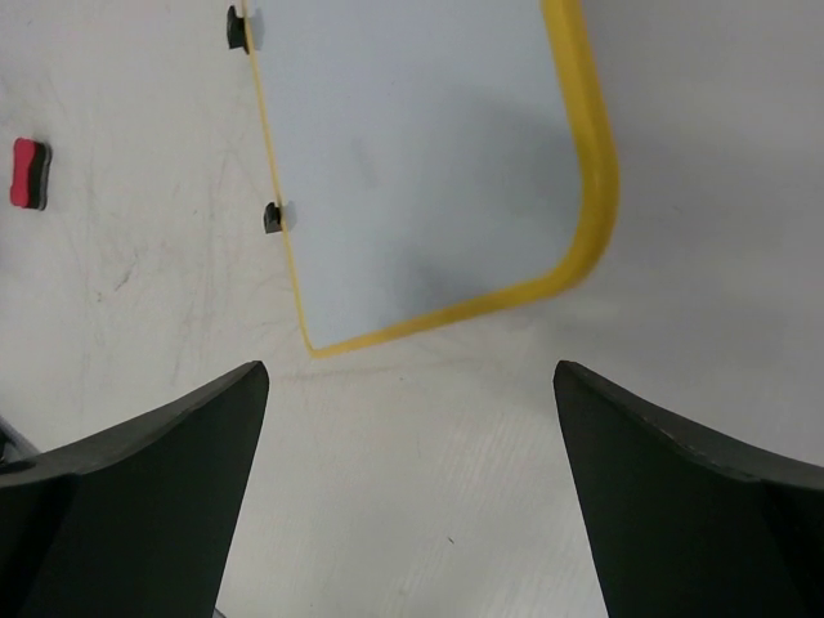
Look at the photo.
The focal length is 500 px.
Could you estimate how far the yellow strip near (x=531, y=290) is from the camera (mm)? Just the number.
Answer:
127
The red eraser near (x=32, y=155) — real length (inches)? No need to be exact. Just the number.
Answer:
3
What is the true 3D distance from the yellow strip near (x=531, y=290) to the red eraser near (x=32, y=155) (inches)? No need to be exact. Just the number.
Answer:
23
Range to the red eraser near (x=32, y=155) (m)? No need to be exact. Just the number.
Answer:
0.51
